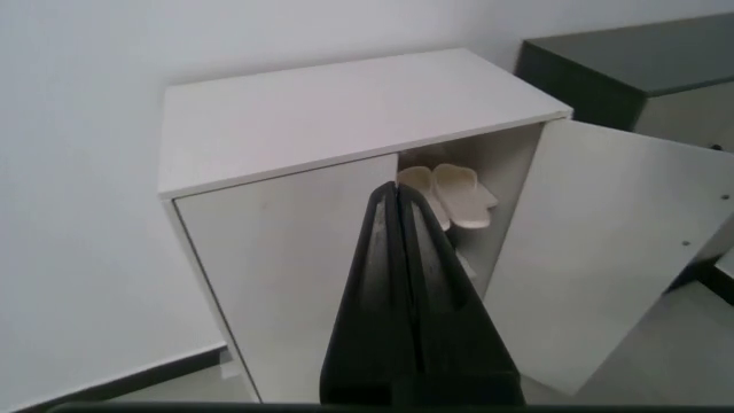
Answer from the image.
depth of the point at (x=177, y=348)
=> 0.881 meters.
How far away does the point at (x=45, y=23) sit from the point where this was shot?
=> 0.443 meters.
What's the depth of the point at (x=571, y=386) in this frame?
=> 0.798 meters.
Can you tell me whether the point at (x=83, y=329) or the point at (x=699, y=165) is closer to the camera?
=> The point at (x=699, y=165).
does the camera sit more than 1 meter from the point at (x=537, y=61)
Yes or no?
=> No.
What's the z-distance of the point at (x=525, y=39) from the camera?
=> 0.693 meters.
